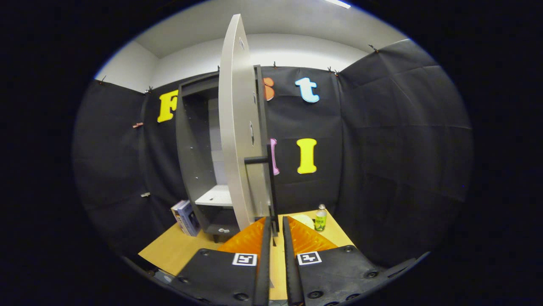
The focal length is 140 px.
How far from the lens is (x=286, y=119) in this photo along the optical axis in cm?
107.8

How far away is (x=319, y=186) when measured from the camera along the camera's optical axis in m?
1.202

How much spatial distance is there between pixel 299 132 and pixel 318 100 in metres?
0.389

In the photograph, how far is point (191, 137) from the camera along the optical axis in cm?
57.6

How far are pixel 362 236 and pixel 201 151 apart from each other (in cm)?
147.3

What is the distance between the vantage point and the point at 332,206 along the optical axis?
1.257 metres

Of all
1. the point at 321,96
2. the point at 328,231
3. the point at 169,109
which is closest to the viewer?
the point at 328,231

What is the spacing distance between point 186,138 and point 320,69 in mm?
1350

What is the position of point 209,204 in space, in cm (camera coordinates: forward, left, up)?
(53.3, 28.8, -22.9)

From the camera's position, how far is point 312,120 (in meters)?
1.107

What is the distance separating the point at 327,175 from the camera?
119.5 centimetres

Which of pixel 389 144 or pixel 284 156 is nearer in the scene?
pixel 389 144

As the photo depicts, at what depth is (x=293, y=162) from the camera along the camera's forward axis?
1139 millimetres

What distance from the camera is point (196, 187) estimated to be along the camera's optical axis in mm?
573

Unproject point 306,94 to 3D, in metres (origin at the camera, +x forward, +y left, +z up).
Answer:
(1.058, -0.266, 0.629)

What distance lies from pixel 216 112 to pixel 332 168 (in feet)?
3.504

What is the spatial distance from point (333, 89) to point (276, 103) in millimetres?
603

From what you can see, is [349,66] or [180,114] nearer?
[180,114]

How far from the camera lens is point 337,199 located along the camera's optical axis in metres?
1.263

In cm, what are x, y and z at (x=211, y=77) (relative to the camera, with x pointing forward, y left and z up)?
(46.2, 27.7, 40.4)

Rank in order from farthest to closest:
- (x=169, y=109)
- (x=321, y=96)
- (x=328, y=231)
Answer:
(x=321, y=96), (x=169, y=109), (x=328, y=231)

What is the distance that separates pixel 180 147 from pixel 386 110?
1199 mm

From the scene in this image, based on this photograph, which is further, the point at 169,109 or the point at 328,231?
the point at 169,109
